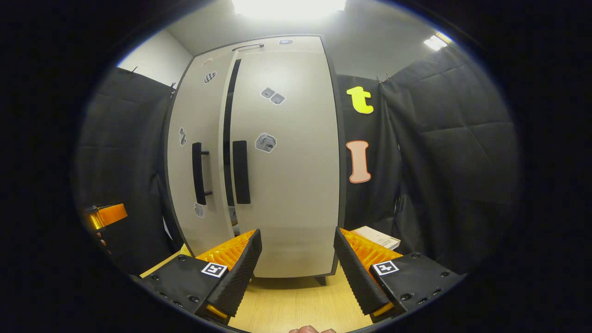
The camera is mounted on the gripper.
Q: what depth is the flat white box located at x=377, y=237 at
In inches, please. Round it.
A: The flat white box located at x=377, y=237 sits about 22 in away.
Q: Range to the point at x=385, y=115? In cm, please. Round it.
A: Depth: 94 cm.
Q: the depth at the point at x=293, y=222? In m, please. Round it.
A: 0.31 m or so.
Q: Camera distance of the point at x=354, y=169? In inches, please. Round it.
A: Approximately 35 in.
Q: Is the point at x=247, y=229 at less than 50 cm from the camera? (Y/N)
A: Y
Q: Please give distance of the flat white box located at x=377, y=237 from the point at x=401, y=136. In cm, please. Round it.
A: I'd say 76 cm.
